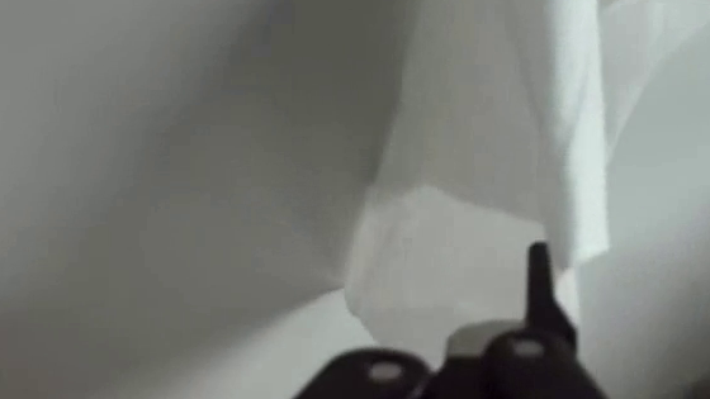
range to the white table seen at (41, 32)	19.2 centimetres
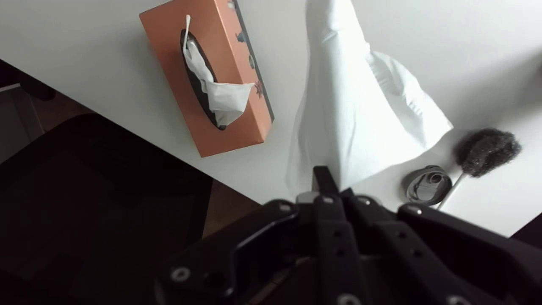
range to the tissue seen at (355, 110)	15.6 centimetres
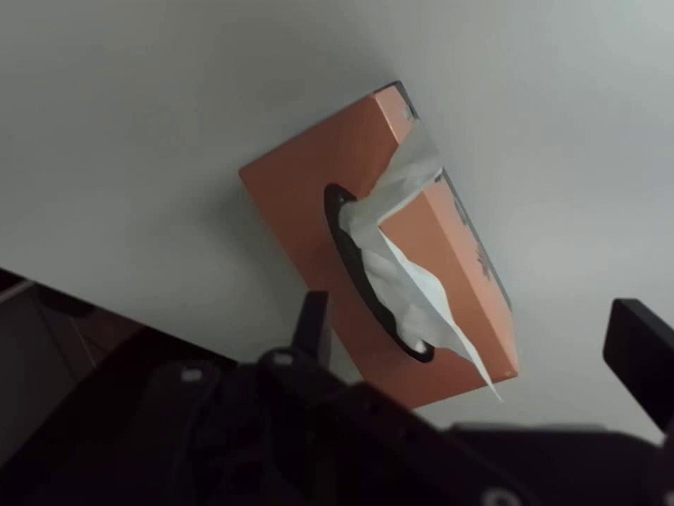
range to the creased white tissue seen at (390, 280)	33.1 centimetres
